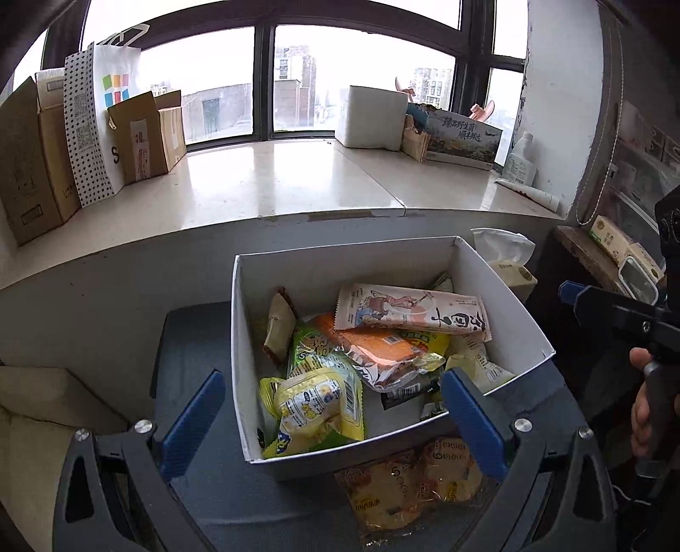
Is the point at x=389, y=510 nearer the camera than the point at x=274, y=268 is? Return a boolean.
Answer: true
How far does the camera sit from the point at x=195, y=406? (Unit: millimetres) Leave out the unit.
Answer: 81
What's the camera's distance to the point at x=290, y=174? (Unit: millimetres) Leave out the unit.
Answer: 433
Please compare the point at x=322, y=287 and the point at x=277, y=344 and say which is nearer to the camera.
Answer: point at x=277, y=344
the point at x=521, y=176 further than 250 mm from cam
Return a boolean.
Answer: true
